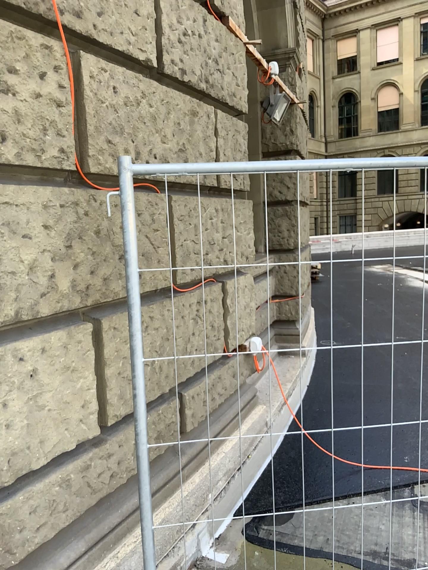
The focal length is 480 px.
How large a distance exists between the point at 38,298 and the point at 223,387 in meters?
1.60

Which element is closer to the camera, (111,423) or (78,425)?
(78,425)

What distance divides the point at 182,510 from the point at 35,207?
1600 mm

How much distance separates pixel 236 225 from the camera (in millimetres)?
3082

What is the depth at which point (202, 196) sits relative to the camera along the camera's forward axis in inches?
111

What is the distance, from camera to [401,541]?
253 centimetres

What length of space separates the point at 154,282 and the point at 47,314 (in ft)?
2.18

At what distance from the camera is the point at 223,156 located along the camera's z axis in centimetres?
294

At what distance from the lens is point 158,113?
2244 millimetres

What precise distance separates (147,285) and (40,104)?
0.90 meters

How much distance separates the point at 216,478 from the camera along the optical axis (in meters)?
2.74

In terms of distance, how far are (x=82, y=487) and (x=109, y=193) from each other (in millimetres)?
1150

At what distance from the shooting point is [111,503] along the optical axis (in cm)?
204

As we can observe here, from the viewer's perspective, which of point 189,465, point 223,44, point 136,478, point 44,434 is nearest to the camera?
point 44,434

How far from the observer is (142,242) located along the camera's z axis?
227 centimetres

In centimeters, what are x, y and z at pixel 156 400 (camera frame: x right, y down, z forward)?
(-28, 56, 226)

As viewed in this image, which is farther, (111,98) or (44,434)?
(111,98)

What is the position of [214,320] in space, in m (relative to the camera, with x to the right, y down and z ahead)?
(-0.01, 0.22, 2.81)

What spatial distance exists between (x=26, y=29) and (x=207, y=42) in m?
1.36

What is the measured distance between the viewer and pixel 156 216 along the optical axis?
2260 millimetres

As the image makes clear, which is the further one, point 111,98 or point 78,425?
point 111,98

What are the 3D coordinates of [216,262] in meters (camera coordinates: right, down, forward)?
(0.01, -0.12, 2.83)

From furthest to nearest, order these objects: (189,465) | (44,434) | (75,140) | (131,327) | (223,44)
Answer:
(223,44)
(189,465)
(75,140)
(44,434)
(131,327)
